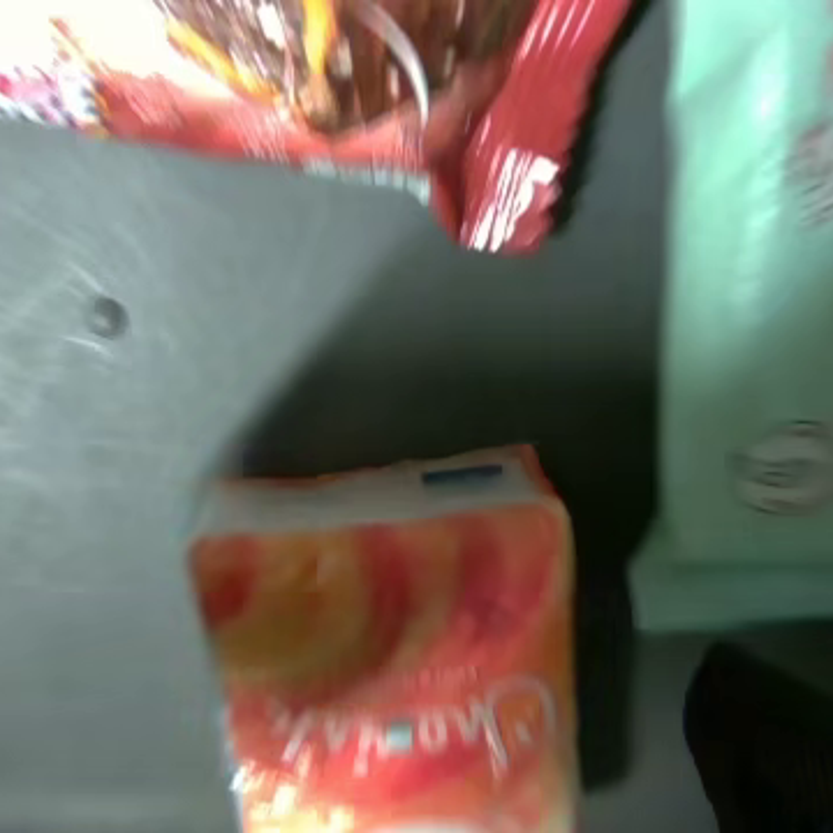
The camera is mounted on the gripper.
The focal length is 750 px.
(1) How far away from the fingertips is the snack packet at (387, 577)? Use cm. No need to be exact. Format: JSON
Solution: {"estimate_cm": 2}
